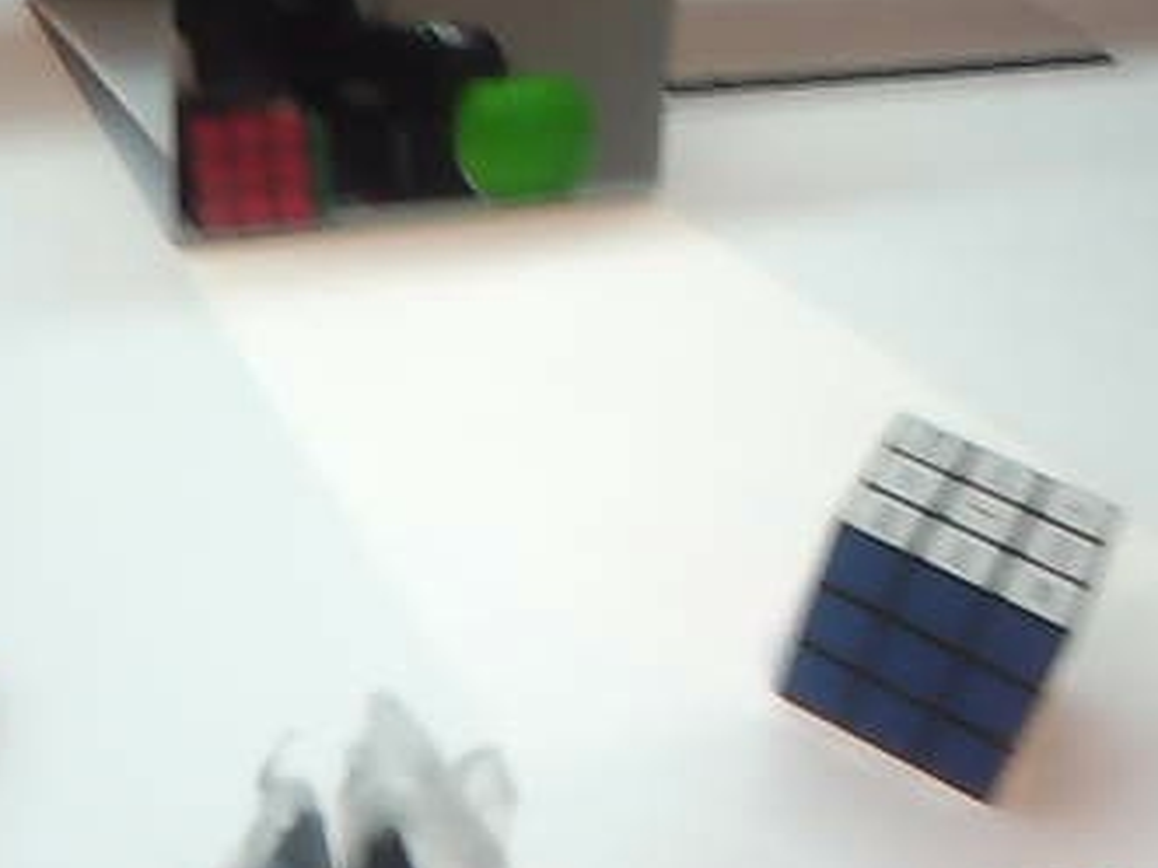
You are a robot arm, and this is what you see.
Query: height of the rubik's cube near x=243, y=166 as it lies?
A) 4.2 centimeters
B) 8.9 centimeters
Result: A)
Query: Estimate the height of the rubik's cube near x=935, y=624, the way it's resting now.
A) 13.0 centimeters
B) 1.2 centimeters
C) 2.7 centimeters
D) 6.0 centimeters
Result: D)
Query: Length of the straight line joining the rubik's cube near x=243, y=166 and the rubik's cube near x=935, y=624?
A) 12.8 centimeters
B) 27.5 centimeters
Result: B)
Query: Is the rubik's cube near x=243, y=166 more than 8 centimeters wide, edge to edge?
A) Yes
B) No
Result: B)
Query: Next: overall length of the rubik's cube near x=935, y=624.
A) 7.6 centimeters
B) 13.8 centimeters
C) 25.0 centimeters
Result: A)
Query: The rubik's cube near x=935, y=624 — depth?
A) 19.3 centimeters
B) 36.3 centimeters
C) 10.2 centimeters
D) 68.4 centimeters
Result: B)
